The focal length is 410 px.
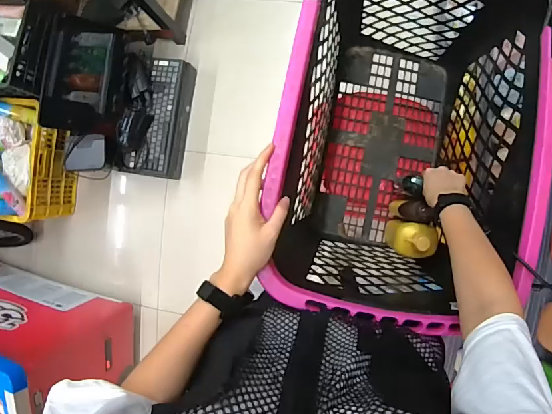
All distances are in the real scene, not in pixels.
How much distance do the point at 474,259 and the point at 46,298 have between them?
1.298m

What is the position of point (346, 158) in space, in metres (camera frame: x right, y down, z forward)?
(0.161, -0.109, 0.916)

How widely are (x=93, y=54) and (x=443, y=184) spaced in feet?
7.101

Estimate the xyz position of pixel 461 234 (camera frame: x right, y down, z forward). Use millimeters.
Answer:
(235, 38, 482)

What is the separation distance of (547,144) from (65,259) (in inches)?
65.29

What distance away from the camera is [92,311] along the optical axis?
122.3 centimetres

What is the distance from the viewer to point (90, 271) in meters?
1.496

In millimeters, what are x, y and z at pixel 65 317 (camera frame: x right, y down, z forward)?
(-658, 352, 1123)

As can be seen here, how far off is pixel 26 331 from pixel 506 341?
1129mm

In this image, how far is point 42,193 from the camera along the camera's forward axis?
1.263 metres

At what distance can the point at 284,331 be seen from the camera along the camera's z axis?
1.437ft

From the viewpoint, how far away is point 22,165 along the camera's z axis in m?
1.160

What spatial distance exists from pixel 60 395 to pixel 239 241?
0.273 m

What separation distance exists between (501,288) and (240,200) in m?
0.317

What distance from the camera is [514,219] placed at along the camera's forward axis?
1.658 ft

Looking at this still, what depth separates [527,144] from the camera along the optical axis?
19.77 inches

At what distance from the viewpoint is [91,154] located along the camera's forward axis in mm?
1207

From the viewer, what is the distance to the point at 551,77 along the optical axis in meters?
0.452
